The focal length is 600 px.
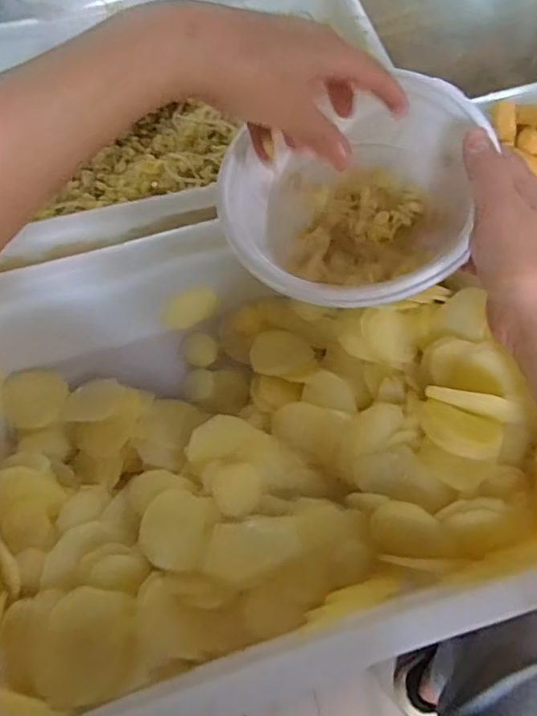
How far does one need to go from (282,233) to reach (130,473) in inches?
7.53

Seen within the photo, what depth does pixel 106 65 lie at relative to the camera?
22.8 centimetres

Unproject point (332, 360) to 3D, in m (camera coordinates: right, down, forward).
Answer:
(0.046, -0.001, 0.440)

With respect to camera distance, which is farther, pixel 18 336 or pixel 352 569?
pixel 18 336

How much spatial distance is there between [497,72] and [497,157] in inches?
14.77

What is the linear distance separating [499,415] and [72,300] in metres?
0.303

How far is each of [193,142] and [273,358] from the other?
198mm

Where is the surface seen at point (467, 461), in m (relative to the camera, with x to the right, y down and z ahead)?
(0.119, 0.058, 0.377)

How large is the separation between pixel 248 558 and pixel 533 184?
10.59 inches

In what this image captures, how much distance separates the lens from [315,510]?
384mm

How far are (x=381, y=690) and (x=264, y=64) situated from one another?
3.465 feet

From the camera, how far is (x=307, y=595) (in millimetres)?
377

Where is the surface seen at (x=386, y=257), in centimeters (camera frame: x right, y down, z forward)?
(7.4, -6.5, 37.2)

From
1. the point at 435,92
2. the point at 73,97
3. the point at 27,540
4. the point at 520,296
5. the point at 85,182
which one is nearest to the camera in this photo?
the point at 73,97

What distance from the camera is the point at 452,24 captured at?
83.9 cm

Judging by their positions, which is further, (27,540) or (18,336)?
(18,336)

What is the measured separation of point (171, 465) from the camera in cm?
41.2

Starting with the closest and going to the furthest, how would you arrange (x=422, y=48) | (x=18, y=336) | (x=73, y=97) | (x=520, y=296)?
(x=73, y=97) → (x=520, y=296) → (x=18, y=336) → (x=422, y=48)

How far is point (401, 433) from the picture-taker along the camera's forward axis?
1.328 feet

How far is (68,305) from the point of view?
438mm

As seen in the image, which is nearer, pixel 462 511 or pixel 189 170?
pixel 462 511

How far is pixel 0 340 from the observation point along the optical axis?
42.5 cm

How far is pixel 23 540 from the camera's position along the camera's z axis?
38.7cm
